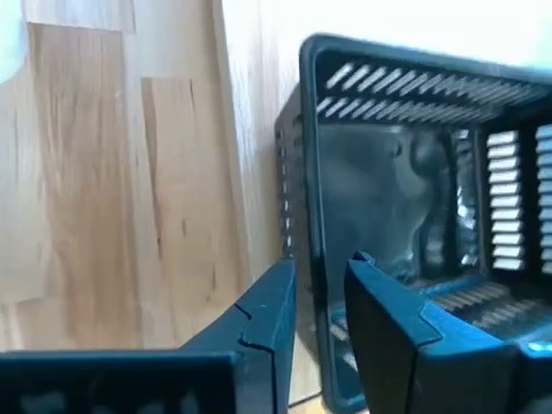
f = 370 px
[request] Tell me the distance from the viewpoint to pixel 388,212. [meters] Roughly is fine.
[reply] It's 0.19 meters away.
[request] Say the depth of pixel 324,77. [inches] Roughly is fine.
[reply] Approximately 5 inches.
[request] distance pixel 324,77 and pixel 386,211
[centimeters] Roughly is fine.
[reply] Just about 9 centimeters.
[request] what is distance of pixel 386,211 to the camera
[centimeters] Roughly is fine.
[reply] That's 19 centimeters.
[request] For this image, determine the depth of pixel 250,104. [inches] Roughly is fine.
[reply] Somewhere near 6 inches.
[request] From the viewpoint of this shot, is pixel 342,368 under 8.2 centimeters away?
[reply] no
